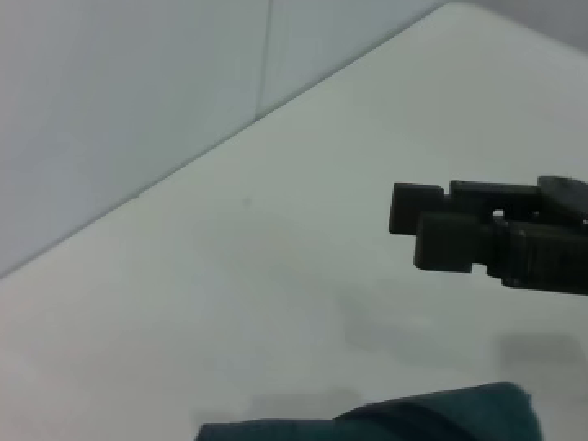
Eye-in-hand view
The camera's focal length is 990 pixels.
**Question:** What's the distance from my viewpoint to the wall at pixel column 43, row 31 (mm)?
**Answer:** 448 mm

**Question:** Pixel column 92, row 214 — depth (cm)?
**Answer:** 55.2 cm

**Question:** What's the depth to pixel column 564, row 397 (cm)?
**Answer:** 50.6 cm

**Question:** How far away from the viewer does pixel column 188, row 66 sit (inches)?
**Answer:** 21.7 in

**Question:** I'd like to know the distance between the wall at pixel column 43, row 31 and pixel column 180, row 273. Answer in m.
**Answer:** 0.151 m

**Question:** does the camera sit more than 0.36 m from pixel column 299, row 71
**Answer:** Yep

